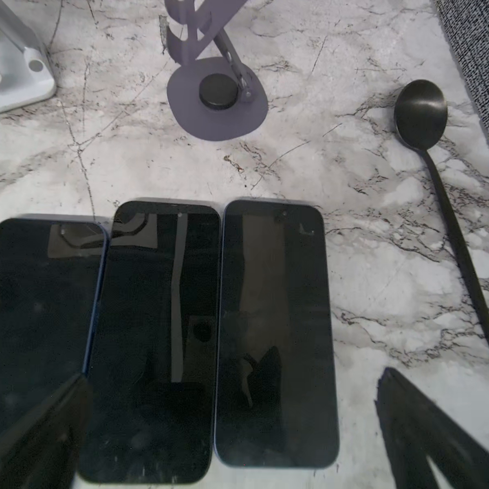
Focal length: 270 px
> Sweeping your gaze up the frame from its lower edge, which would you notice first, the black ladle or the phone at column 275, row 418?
The phone
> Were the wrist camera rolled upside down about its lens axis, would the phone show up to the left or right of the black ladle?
Right
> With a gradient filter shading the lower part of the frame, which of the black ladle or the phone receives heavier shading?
The phone
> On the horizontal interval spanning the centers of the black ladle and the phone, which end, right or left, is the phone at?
Left
